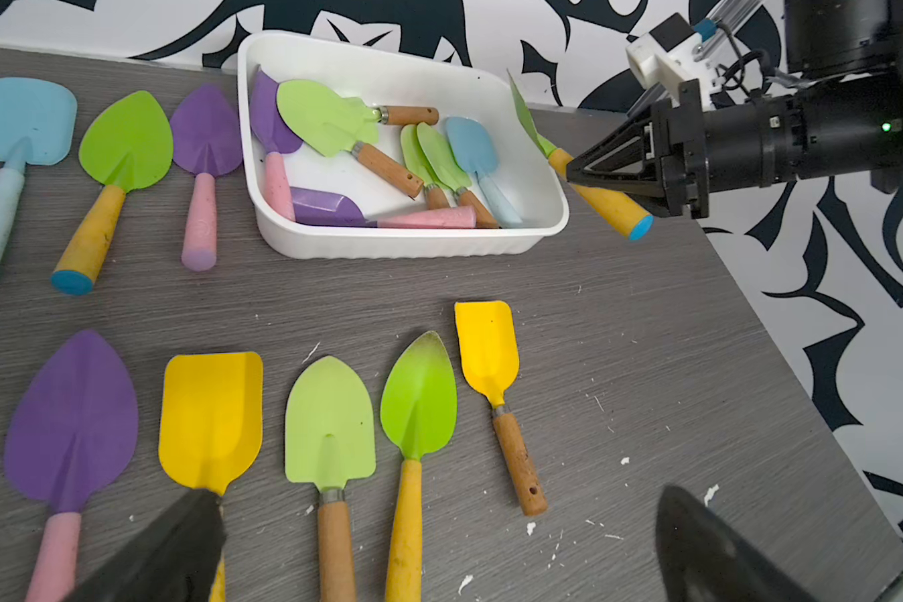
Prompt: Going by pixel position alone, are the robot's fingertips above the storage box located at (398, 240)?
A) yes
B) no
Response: B

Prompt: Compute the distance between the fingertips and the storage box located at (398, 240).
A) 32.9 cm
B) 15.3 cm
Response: A

